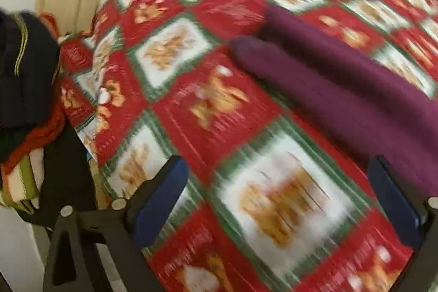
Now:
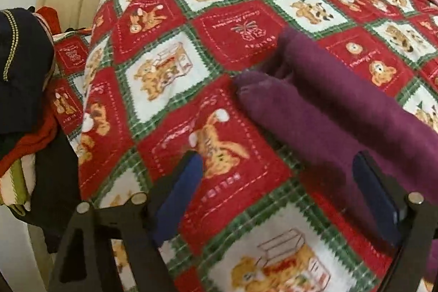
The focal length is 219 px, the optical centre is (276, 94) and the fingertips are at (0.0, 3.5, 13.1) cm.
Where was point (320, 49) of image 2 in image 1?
[301, 21]
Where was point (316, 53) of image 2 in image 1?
[297, 23]
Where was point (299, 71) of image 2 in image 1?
[284, 36]
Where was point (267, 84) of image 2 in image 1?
[258, 45]
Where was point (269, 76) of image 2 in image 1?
[260, 40]
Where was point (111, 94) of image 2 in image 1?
[123, 72]
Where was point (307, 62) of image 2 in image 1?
[290, 29]
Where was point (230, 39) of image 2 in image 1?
[224, 19]
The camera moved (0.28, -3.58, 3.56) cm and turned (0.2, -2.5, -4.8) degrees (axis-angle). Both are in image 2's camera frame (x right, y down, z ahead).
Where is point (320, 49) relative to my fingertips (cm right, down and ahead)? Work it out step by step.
Match in image 1: (301, 21)
Lens distortion: too large to triangulate
Estimated depth ≈ 16.1 cm
Right of the camera = (x - centre x) × depth / focal length = (320 - 276) × 16.1 / 219 = 3.2 cm
Down from the camera = (y - centre y) × depth / focal length = (49 - 94) × 16.1 / 219 = -3.3 cm
From the fingertips = (right, down, depth) - fingertips = (3.2, -3.3, 16.1) - (0.0, 3.5, 13.1) = (3.2, -6.8, 3.0) cm
If I closed now, would that point be between the fingertips? no
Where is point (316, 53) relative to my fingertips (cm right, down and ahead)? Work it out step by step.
Match in image 1: (297, 23)
Lens distortion: too large to triangulate
Estimated depth ≈ 15.9 cm
Right of the camera ≈ 3.0 cm
Down from the camera ≈ -3.1 cm
From the fingertips = (right, down, depth) - fingertips = (3.0, -3.1, 15.9) - (0.0, 3.5, 13.1) = (3.0, -6.6, 2.8) cm
If I closed now, would that point be between the fingertips? no
